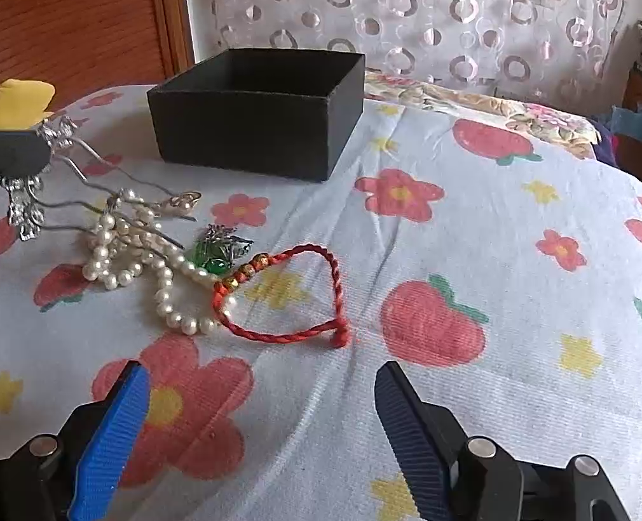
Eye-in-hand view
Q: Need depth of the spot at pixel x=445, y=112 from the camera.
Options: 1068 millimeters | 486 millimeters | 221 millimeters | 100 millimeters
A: 1068 millimeters
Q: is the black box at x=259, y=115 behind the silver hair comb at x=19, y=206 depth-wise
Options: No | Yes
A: Yes
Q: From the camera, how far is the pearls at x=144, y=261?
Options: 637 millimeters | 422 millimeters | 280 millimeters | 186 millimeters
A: 186 millimeters
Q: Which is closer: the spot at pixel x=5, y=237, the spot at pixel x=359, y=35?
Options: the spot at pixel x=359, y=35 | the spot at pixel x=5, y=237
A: the spot at pixel x=5, y=237
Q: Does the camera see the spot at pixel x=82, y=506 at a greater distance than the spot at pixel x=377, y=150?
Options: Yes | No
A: No
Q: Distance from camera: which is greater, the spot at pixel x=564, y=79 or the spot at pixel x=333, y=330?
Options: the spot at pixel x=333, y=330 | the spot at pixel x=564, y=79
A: the spot at pixel x=564, y=79
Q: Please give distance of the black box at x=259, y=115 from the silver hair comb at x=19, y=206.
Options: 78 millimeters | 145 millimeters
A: 145 millimeters
